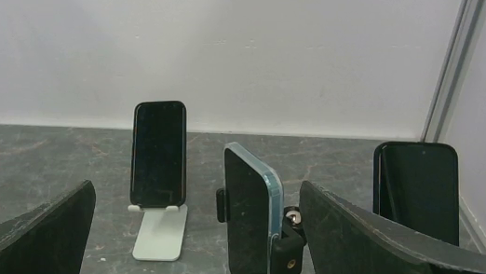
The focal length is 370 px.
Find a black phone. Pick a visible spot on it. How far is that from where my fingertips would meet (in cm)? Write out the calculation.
Where the fingertips would meet: at (195, 189), depth ≈ 14.9 cm
Black phone: at (416, 174), depth ≈ 35.7 cm
Forward = object depth - fingertip depth = 35.7 - 14.9 = 20.8 cm
Right of the fingertips ≈ 21.5 cm
Down from the fingertips ≈ 1.5 cm
Straight-line distance = √(forward² + right² + down²) = √(20.8² + 21.5² + 1.5²) = 30.0 cm
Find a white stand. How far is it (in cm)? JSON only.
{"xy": [159, 239], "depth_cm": 51.8}
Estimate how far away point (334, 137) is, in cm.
75.1
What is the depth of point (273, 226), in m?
0.257
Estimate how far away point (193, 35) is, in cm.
71.0
